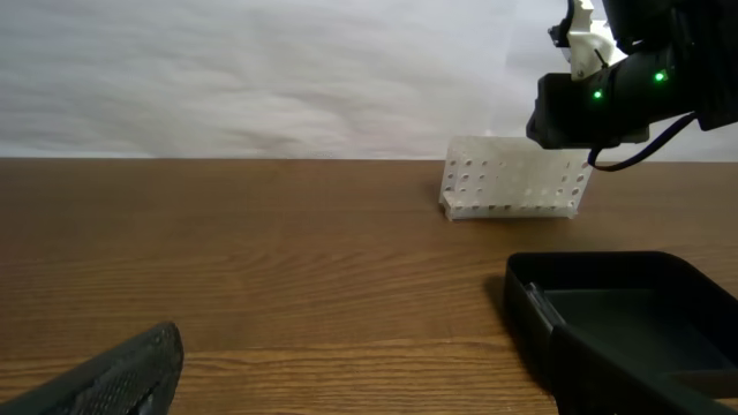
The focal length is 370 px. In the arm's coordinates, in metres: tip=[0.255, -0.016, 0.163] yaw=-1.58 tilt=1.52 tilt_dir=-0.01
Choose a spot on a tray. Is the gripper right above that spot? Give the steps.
Tray: pixel (624, 317)
Going straight down, the gripper lands: below the image
Error right in the image ≈ 0.246 m
Error up in the image ≈ 0.189 m
Image right, in the arm's axes = (cos(yaw), sin(yaw)) = (cos(-1.58), sin(-1.58)) = (-0.009, -1.000)
Image up, in the arm's axes = (-sin(yaw), cos(yaw)) = (1.000, -0.009)
Move = error right × image right + error up × image up = 0.246 × (-0.009, -1.000) + 0.189 × (1.000, -0.009) = (0.187, -0.248) m
Goal = tip + move = (0.255, -0.016) + (0.187, -0.248) = (0.442, -0.264) m
Length of the move = √(0.187² + (-0.248)²) = 0.311 m
Lined up (within 0.02 m)? 0.311 ≥ 0.02, so no
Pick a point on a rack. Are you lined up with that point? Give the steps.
Rack: pixel (514, 183)
Going straight down, the gripper lands: below the image
Error right in the image ≈ 0.189 m
Error up in the image ≈ 0.365 m
Image right, in the arm's axes = (cos(yaw), sin(yaw)) = (cos(-1.58), sin(-1.58)) = (-0.009, -1.000)
Image up, in the arm's axes = (-sin(yaw), cos(yaw)) = (1.000, -0.009)
Move = error right × image right + error up × image up = 0.189 × (-0.009, -1.000) + 0.365 × (1.000, -0.009) = (0.363, -0.192) m
Goal = tip + move = (0.255, -0.016) + (0.363, -0.192) = (0.618, -0.208) m
Length of the move = √(0.363² + (-0.192)²) = 0.411 m
Lined up (within 0.02 m)? 0.411 ≥ 0.02, so no
